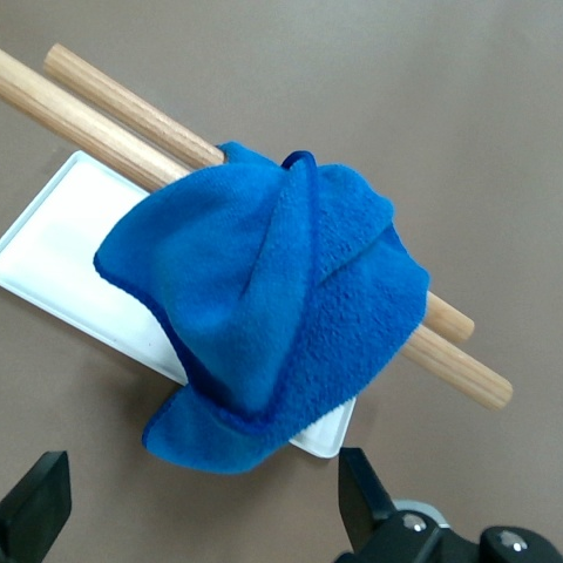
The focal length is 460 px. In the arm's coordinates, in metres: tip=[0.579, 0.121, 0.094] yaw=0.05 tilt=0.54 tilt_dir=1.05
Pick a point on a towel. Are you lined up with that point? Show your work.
Towel: at (279, 280)
Spot straight below the gripper: (183, 458)
Gap right in the picture ≈ 0.011 m
Gap up in the picture ≈ 0.052 m
Picture right, in the arm's axes = (cos(yaw), sin(yaw)) = (cos(0.05), sin(0.05)) = (0.999, 0.050)
Picture up, in the arm's axes = (-sin(yaw), cos(yaw)) = (-0.050, 0.999)
Move = gap right * picture right + gap up * picture up = 0.011 * (0.999, 0.050) + 0.052 * (-0.050, 0.999) = (0.008, 0.052) m
New position = tip + move = (0.579, 0.121) + (0.008, 0.052) = (0.587, 0.173) m
Distance to move = sqrt(0.008^2 + 0.052^2) = 0.053 m
Lined up (within 0.02 m)? 0.053 >= 0.02, so no
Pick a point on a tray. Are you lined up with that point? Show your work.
Tray: at (41, 258)
Spot straight below the gripper: (183, 458)
Gap right in the picture ≈ -0.077 m
Gap up in the picture ≈ 0.115 m
Picture right, in the arm's axes = (cos(yaw), sin(yaw)) = (cos(0.05), sin(0.05)) = (0.999, 0.050)
Picture up, in the arm's axes = (-sin(yaw), cos(yaw)) = (-0.050, 0.999)
Move = gap right * picture right + gap up * picture up = -0.077 * (0.999, 0.050) + 0.115 * (-0.050, 0.999) = (-0.083, 0.111) m
New position = tip + move = (0.579, 0.121) + (-0.083, 0.111) = (0.496, 0.232) m
Distance to move = sqrt((-0.083)^2 + 0.111^2) = 0.139 m
Lined up (within 0.02 m)? 0.139 >= 0.02, so no
